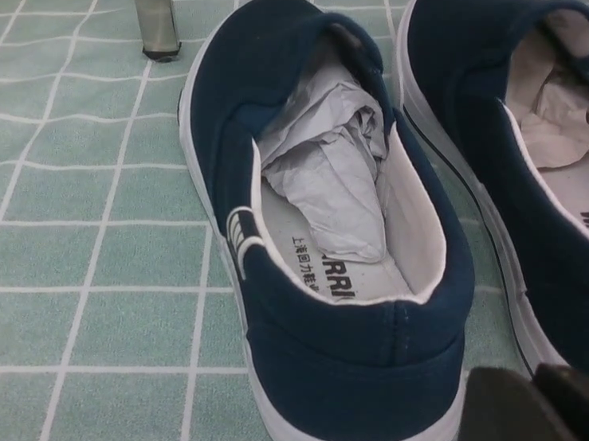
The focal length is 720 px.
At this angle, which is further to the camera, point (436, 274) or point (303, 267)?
point (303, 267)

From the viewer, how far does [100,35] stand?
0.43 metres

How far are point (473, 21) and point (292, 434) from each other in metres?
0.18

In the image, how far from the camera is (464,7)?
31.6cm

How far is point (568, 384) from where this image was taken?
4.28 inches

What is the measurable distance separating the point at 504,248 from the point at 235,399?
11.3cm

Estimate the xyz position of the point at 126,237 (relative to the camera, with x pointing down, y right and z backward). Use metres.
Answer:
(0.007, -0.073, -0.307)

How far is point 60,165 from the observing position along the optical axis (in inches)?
13.52

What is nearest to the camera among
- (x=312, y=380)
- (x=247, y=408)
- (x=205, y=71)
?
(x=312, y=380)

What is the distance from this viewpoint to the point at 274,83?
0.27 metres

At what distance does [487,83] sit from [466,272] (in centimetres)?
10.5

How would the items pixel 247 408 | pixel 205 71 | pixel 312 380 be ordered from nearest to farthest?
pixel 312 380 < pixel 247 408 < pixel 205 71

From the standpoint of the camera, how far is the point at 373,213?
0.27 metres

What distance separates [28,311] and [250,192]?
0.11 metres

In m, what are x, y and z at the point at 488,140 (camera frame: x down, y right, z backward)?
(-0.029, 0.071, -0.273)

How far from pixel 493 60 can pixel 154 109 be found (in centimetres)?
17.9

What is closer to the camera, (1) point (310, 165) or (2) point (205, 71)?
(1) point (310, 165)

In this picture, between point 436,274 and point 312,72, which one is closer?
point 436,274

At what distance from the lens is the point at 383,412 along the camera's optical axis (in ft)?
0.65

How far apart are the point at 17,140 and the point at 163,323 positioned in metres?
0.15

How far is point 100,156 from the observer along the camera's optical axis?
349 mm

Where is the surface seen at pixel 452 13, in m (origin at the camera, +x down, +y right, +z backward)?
(-0.090, 0.068, -0.324)

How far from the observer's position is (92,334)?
0.879 feet
